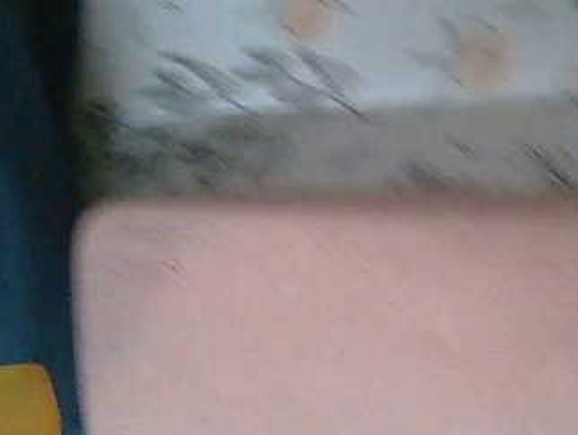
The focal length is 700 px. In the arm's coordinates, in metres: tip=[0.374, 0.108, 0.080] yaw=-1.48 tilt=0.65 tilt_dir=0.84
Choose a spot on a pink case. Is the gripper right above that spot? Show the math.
Pink case: pixel (449, 380)
Going straight down, the gripper lands at: (468, 327)
Error right in the picture ~ -0.004 m
Error up in the picture ~ -0.009 m
Picture right, in the arm's axes = (cos(yaw), sin(yaw)) = (cos(-1.48), sin(-1.48)) = (0.091, -0.996)
Picture up, in the arm's axes = (-sin(yaw), cos(yaw)) = (0.996, 0.091)
Move = error right * picture right + error up * picture up = -0.004 * (0.091, -0.996) + (-0.009) * (0.996, 0.091) = (-0.009, 0.003) m
New position = tip + move = (0.374, 0.108) + (-0.009, 0.003) = (0.365, 0.111) m
Distance to move = sqrt((-0.009)**2 + 0.003**2) = 0.009 m
Lined up (within 0.02 m)? 0.009 < 0.02, so yes
